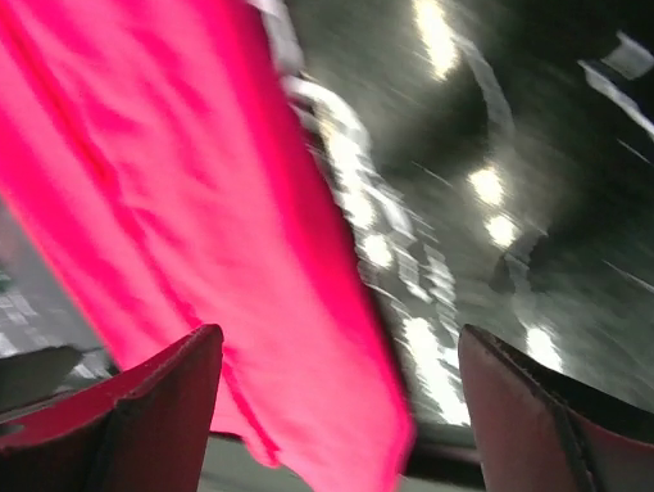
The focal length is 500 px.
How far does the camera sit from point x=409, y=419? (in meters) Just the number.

0.211

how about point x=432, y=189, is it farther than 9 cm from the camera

Yes.

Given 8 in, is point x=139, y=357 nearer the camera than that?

No.

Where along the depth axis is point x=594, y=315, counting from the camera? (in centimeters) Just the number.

14.0

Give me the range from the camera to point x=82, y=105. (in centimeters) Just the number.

20.2

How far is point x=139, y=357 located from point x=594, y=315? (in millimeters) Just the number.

253

